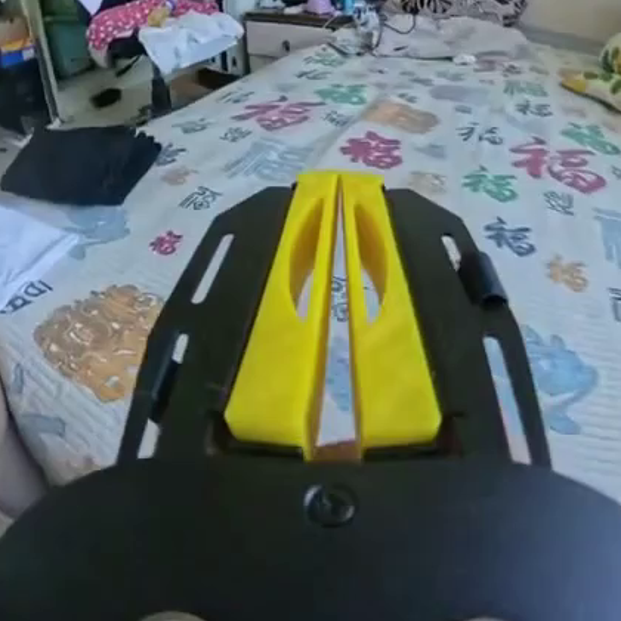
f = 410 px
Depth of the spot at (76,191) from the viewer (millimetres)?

Somewhere near 557 millimetres.

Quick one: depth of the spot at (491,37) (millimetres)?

Roughly 1078 millimetres.

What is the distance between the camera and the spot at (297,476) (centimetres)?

Somewhere near 5.7 centimetres.

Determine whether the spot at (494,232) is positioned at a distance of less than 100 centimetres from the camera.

yes

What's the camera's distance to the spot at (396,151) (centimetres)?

Around 66.2 centimetres.

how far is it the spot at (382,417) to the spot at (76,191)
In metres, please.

~0.638 metres

